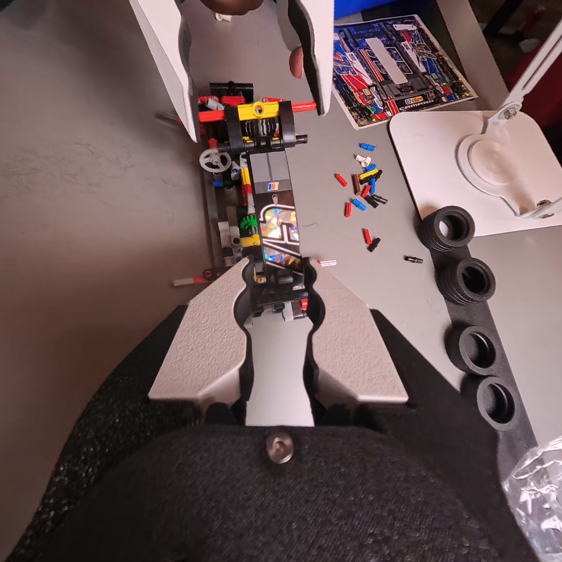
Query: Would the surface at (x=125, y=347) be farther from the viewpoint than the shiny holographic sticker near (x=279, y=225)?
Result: yes
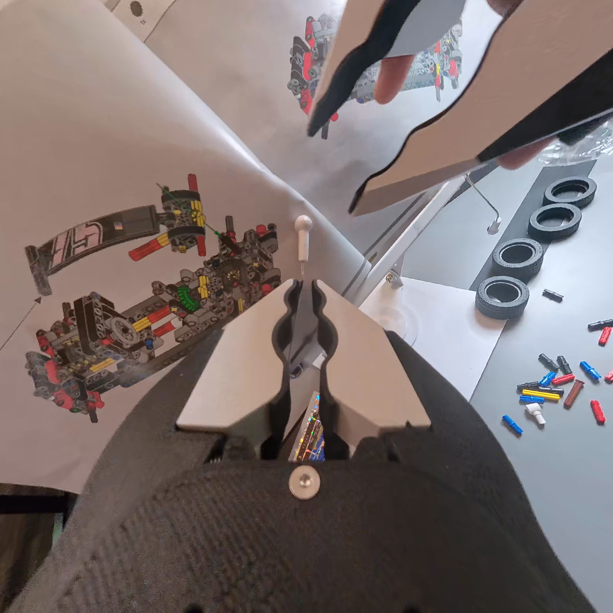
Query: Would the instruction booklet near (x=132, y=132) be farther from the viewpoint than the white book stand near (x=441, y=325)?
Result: no
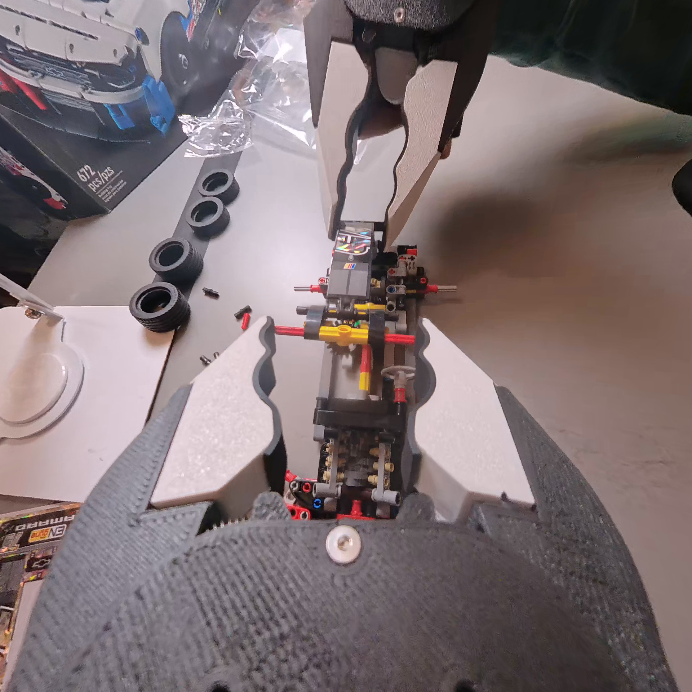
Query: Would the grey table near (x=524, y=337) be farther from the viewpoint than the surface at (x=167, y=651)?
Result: yes
